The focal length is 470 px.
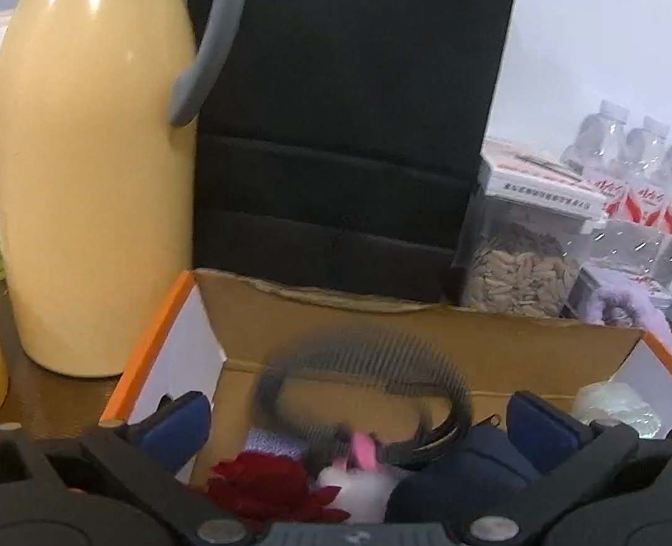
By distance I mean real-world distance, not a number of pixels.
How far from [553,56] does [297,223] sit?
31.6cm

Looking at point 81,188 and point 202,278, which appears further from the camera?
point 202,278

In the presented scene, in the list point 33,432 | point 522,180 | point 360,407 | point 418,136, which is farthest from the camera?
point 418,136

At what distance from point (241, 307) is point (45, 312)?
0.410ft

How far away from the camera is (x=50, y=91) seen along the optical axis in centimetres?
19.2

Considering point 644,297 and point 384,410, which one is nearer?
point 384,410

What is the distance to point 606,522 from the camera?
0.174 ft

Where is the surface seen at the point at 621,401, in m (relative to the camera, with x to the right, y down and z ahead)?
(0.174, 0.079, 0.239)

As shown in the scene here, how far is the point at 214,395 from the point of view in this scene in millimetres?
275

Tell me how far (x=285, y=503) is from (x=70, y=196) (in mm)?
187

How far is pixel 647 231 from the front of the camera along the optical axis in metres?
0.435

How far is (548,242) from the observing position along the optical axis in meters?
0.361

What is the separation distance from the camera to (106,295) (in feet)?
0.815

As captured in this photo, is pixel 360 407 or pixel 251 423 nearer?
pixel 251 423

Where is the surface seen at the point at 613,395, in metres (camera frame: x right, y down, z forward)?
(0.173, 0.076, 0.246)

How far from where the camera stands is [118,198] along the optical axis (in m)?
0.231

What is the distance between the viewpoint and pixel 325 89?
0.340 metres

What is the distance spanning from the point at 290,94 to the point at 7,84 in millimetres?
213

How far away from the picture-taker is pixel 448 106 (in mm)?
332

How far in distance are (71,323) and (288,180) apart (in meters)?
0.202

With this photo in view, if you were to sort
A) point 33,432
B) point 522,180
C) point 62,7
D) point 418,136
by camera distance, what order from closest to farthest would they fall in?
1. point 62,7
2. point 33,432
3. point 522,180
4. point 418,136

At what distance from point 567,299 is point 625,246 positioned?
0.141 m

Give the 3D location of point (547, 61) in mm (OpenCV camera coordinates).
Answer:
(216, -222, 412)
